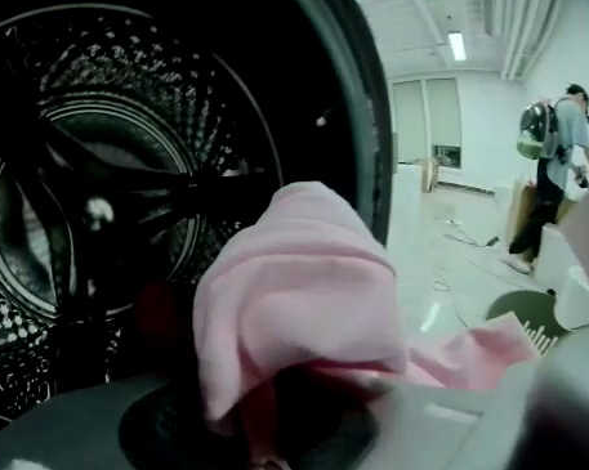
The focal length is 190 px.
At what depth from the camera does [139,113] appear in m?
0.311

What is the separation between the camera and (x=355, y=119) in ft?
0.478

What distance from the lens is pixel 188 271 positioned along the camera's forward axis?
18.40 inches

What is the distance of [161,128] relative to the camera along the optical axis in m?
0.349

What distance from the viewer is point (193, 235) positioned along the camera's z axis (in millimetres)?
476

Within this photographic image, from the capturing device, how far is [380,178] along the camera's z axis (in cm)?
21.1

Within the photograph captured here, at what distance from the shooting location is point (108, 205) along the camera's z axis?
0.313 m

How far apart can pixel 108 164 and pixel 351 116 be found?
0.467 meters

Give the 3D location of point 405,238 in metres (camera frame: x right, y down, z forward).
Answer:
(1.085, 0.016, 1.871)

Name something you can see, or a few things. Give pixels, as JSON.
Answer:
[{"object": "washing machine drum", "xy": [30, 220]}, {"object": "pink cloth", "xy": [307, 290]}]

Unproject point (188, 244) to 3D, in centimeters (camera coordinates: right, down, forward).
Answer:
(-28.1, 1.9, 46.9)

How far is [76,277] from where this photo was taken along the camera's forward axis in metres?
0.241
